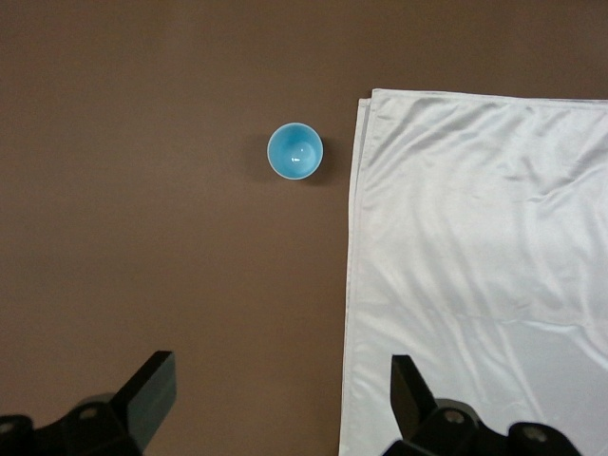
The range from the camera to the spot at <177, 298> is 24 in.
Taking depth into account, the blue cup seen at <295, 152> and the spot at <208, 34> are 9 in apart.
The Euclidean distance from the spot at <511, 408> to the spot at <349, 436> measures 11 in.
